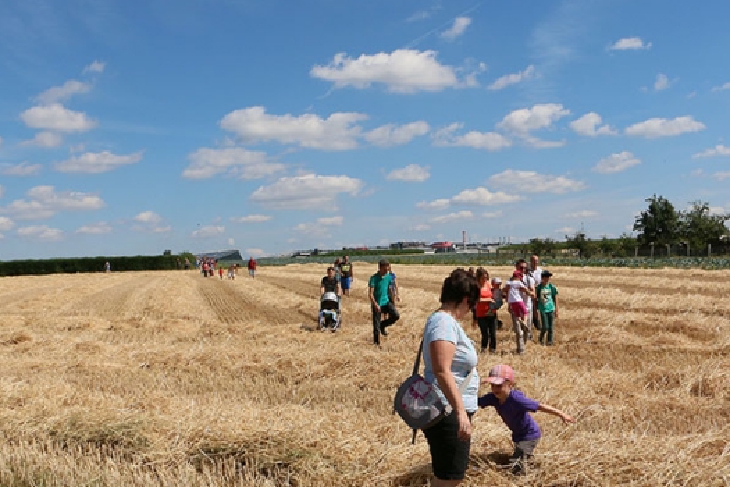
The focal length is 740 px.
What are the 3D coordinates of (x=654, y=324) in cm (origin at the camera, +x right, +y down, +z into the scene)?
(612, 173, 1583)

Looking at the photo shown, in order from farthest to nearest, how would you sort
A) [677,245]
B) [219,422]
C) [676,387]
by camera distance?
[677,245] > [676,387] > [219,422]

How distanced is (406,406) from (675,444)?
2.57 metres

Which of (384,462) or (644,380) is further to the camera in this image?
(644,380)

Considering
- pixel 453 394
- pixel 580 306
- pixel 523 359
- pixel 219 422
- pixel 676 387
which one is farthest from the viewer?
pixel 580 306

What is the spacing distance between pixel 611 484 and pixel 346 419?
9.54ft

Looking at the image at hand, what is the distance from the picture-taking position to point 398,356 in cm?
1235

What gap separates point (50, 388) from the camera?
9439 mm

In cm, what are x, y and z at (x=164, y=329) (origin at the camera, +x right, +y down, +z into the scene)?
(-506, 217, 1872)

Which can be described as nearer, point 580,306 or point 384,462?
point 384,462

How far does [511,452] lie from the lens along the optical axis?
5.57 m

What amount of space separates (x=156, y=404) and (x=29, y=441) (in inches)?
59.2

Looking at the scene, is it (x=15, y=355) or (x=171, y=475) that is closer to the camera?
(x=171, y=475)

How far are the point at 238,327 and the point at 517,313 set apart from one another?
7.93 metres

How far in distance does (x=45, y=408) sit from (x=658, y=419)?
655 centimetres

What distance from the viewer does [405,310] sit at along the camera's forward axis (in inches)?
788

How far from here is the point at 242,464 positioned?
6217 mm

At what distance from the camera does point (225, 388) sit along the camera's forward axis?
10.4 meters

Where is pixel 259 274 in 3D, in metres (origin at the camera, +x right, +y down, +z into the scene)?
(-8.55, 2.56, 60.01)

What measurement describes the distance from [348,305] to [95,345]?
11.0 m

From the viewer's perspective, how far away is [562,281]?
33882 mm

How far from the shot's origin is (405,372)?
10.9 meters

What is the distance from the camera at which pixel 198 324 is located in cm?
1951
